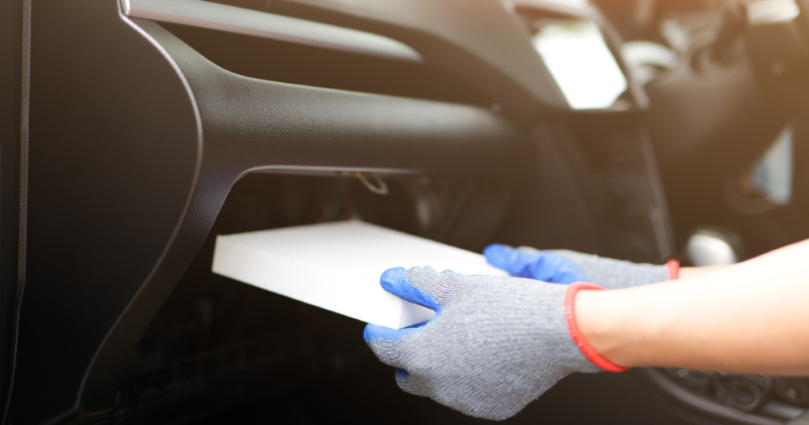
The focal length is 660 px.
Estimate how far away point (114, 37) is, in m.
0.477
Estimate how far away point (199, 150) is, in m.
0.453
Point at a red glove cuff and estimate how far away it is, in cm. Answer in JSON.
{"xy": [578, 333], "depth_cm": 46.8}
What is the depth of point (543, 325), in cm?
47.4
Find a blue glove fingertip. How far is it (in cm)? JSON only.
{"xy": [406, 289], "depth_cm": 51.7}
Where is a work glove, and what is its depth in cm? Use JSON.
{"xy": [483, 340], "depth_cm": 49.1}
